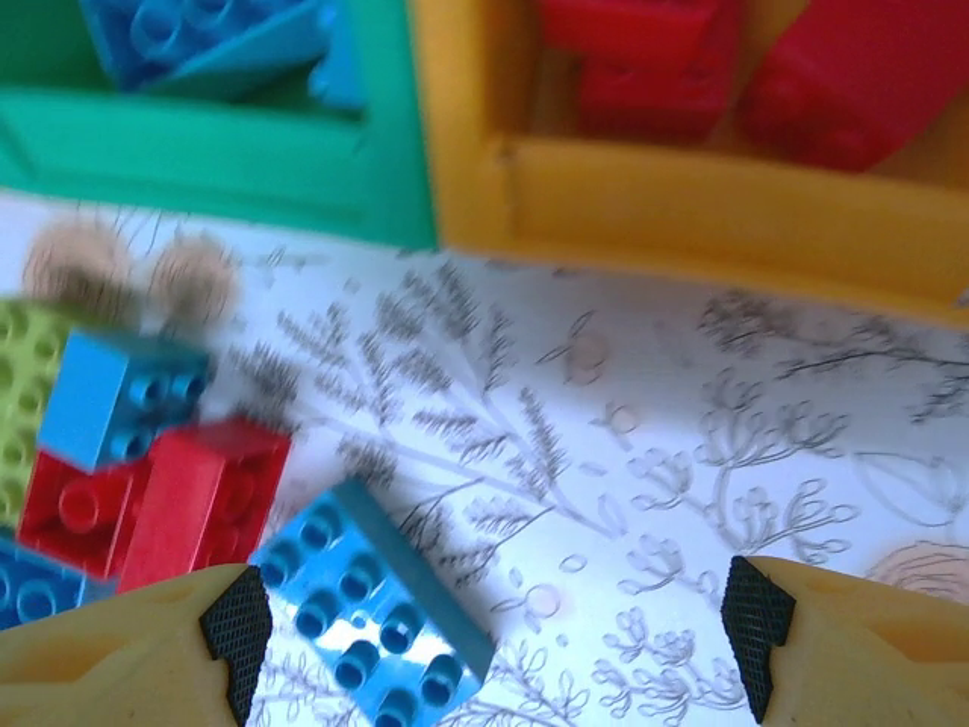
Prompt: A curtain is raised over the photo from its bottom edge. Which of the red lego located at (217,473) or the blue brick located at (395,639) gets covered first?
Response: the blue brick

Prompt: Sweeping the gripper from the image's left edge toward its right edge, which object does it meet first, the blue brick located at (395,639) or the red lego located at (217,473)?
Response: the red lego

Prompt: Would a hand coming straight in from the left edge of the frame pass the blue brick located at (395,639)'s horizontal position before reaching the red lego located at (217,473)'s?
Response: no

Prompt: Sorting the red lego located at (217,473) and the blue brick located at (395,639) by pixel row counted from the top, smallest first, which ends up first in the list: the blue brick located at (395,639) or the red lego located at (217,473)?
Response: the red lego

